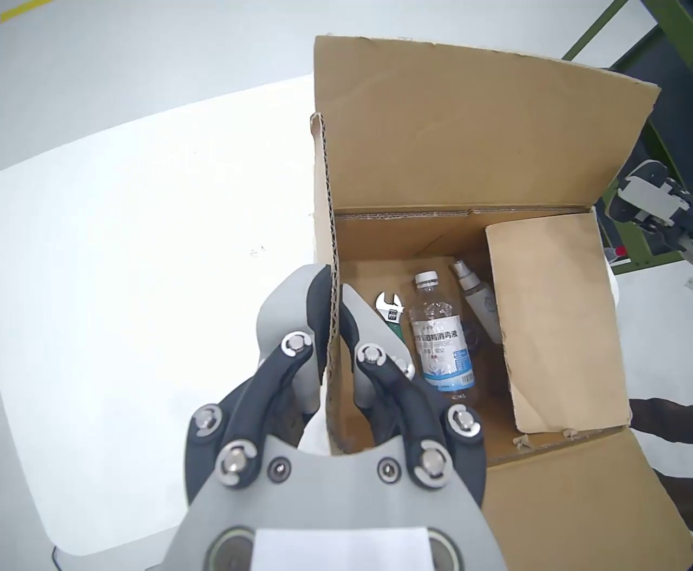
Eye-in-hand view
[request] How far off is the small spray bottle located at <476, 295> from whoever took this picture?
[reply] Somewhere near 0.318 m.
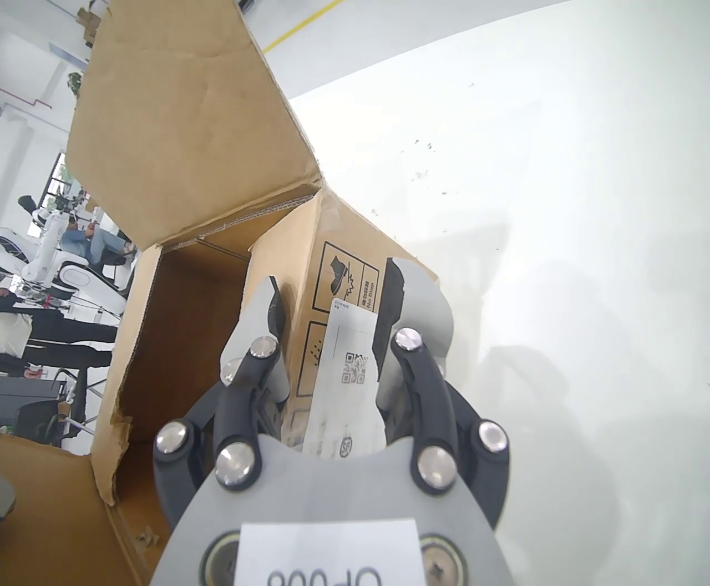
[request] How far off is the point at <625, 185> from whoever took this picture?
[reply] Somewhere near 0.163 m.
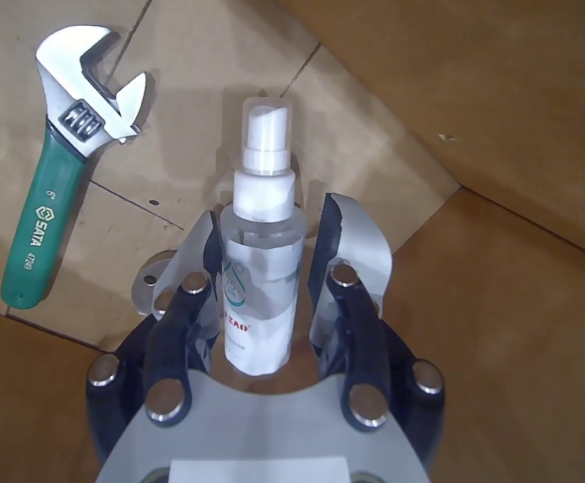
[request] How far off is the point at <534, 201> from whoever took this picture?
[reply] Somewhere near 0.100 m.
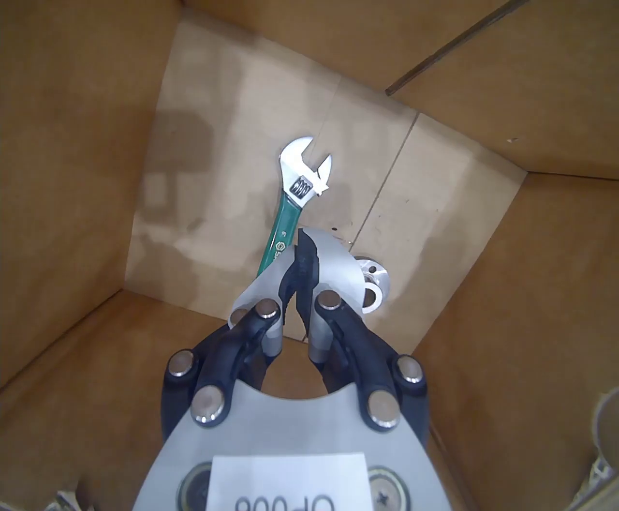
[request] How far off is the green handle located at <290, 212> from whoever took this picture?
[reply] Somewhere near 0.183 m.
